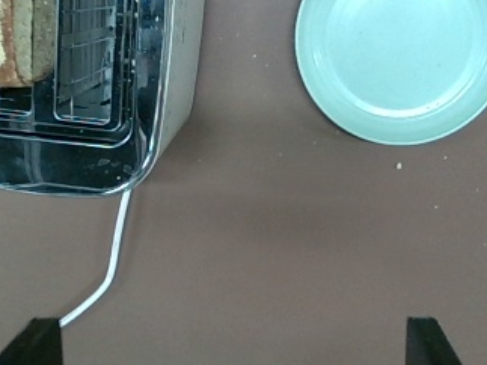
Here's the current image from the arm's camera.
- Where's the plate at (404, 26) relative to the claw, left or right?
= right
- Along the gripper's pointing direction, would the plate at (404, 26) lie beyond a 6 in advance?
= Yes
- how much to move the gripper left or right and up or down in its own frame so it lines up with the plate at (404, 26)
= Right 5.2 in, up 4.1 in
